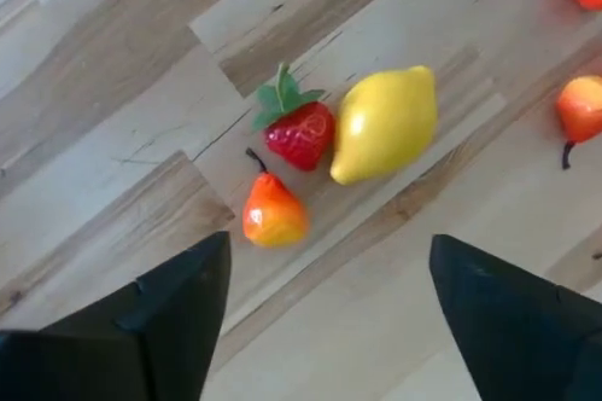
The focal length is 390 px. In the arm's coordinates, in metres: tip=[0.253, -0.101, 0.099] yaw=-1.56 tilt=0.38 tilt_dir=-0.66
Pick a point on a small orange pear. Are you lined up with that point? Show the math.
Small orange pear: at (272, 211)
Going straight down, the gripper lands at: (279, 220)
Offset right in the image ~ -0.004 m
Offset up in the image ~ 0.003 m
Image right, in the arm's axes = (cos(yaw), sin(yaw)) = (cos(-1.56), sin(-1.56)) = (0.011, -1.000)
Image up, in the arm's axes = (-sin(yaw), cos(yaw)) = (1.000, 0.011)
Move = offset right * image right + offset up * image up = -0.004 * (0.011, -1.000) + 0.003 * (1.000, 0.011) = (0.003, 0.004) m
Target = tip + move = (0.253, -0.101) + (0.003, 0.004) = (0.256, -0.097) m
Length of the move = sqrt(0.003**2 + 0.004**2) = 0.005 m
Lined up (within 0.02 m)? 0.005 < 0.02, so yes
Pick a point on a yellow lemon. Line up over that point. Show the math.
Yellow lemon: at (385, 120)
Going straight down, the gripper lands at: (279, 220)
Offset right in the image ~ 0.041 m
Offset up in the image ~ 0.044 m
Image right, in the arm's axes = (cos(yaw), sin(yaw)) = (cos(-1.56), sin(-1.56)) = (0.011, -1.000)
Image up, in the arm's axes = (-sin(yaw), cos(yaw)) = (1.000, 0.011)
Move = offset right * image right + offset up * image up = 0.041 * (0.011, -1.000) + 0.044 * (1.000, 0.011) = (0.044, -0.041) m
Target = tip + move = (0.253, -0.101) + (0.044, -0.041) = (0.297, -0.142) m
Length of the move = sqrt(0.044**2 + (-0.041)**2) = 0.060 m
Lined up before the move (within 0.02 m)? 0.060 >= 0.02, so no
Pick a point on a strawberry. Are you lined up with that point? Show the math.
Strawberry: at (299, 129)
Going straight down, the gripper lands at: (279, 220)
Offset right in the image ~ 0.007 m
Offset up in the image ~ 0.040 m
Image right, in the arm's axes = (cos(yaw), sin(yaw)) = (cos(-1.56), sin(-1.56)) = (0.011, -1.000)
Image up, in the arm's axes = (-sin(yaw), cos(yaw)) = (1.000, 0.011)
Move = offset right * image right + offset up * image up = 0.007 * (0.011, -1.000) + 0.040 * (1.000, 0.011) = (0.040, -0.007) m
Target = tip + move = (0.253, -0.101) + (0.040, -0.007) = (0.293, -0.108) m
Length of the move = sqrt(0.040**2 + (-0.007)**2) = 0.041 m
Lined up (within 0.02 m)? 0.041 >= 0.02, so no
